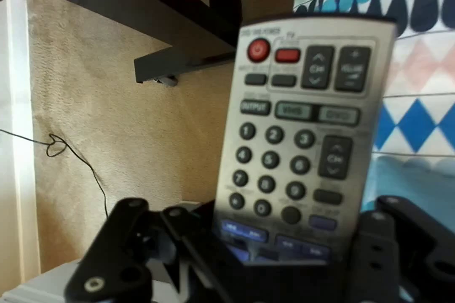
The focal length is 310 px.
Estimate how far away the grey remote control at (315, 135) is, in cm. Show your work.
Actual span ≈ 4.7 cm
Opposite edges: (226, 123), (372, 144)
Span in pixels = √((372 − 226)² + (144 − 123)²) = 148 px
Depth = focal length × actual span / span in pixels = 310 × 4.7 / 148 = 9.8 cm
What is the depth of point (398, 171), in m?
0.228
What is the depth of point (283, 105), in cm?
10.2
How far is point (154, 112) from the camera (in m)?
1.113
